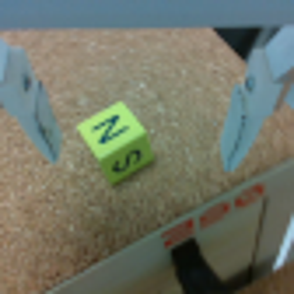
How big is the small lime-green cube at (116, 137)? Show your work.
Real size ≈ 4.1 cm
Opposite edges: (102, 114), (134, 168)
Apparent size = √((134 - 102)² + (168 - 114)²) = 63 px
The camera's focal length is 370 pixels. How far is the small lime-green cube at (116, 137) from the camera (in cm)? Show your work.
Depth = focal length × real size / apparent size = 370 × 4.1 / 63 = 24.1 cm
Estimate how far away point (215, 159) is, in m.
0.244
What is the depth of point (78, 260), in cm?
22.2
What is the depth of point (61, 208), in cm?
24.4
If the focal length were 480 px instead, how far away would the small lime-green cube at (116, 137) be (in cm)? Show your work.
Depth = focal length × real size / apparent size = 480 × 4.1 / 63 = 31.2 cm
